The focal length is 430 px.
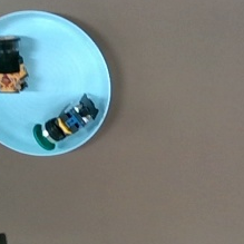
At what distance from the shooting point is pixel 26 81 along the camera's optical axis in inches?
21.99

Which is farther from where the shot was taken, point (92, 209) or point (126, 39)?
point (92, 209)

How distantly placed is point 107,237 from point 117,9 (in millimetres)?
315

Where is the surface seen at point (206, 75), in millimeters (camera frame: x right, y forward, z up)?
(105, 526, 58)

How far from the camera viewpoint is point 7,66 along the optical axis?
1.724 ft

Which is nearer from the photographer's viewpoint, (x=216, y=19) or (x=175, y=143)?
(x=216, y=19)

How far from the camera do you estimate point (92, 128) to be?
550 mm

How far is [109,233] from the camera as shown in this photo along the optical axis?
0.621 m

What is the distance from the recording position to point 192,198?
585mm

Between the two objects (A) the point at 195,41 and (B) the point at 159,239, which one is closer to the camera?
(A) the point at 195,41

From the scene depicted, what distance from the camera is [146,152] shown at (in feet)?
1.876

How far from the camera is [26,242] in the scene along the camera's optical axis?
2.114 feet

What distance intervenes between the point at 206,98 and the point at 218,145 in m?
0.065

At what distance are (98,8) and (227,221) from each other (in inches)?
12.95

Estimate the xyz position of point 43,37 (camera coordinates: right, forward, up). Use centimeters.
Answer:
(-9.7, 53.8, 10.5)

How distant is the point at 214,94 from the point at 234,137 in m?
0.064

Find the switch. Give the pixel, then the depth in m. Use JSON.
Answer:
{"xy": [69, 124], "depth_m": 0.532}

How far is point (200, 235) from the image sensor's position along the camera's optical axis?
601mm
